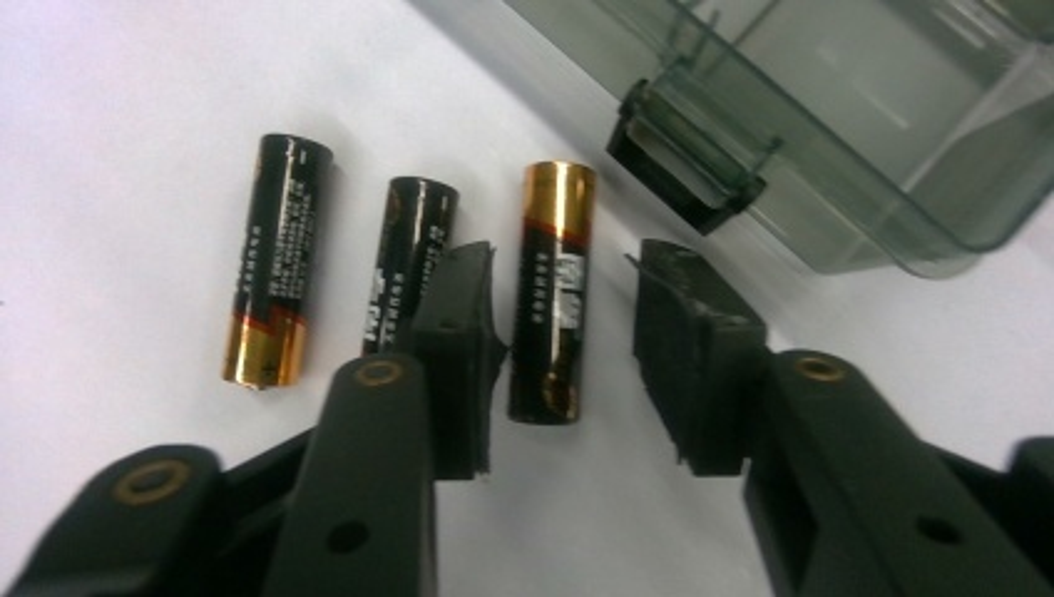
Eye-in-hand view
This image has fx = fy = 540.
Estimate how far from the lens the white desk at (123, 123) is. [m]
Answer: ~0.120m.
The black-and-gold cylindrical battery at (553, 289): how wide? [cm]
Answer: ~1.3cm.
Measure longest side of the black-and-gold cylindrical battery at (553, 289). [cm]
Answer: ~5.0cm.
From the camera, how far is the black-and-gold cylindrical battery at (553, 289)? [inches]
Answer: ~4.0in.
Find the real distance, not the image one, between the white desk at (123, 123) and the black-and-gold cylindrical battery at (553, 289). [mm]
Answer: ~104mm.
